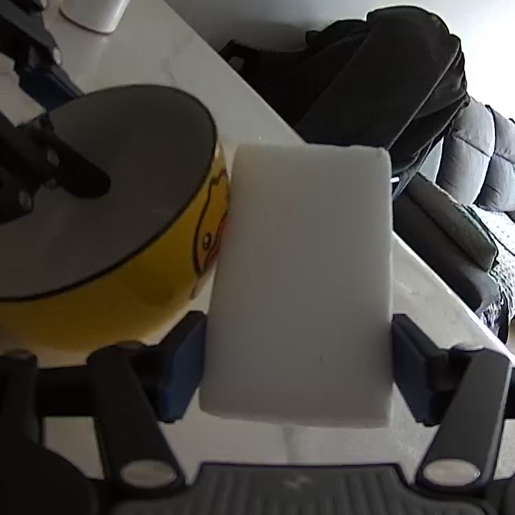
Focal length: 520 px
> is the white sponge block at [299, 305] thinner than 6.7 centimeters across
Yes
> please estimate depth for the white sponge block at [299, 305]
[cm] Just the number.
13.8
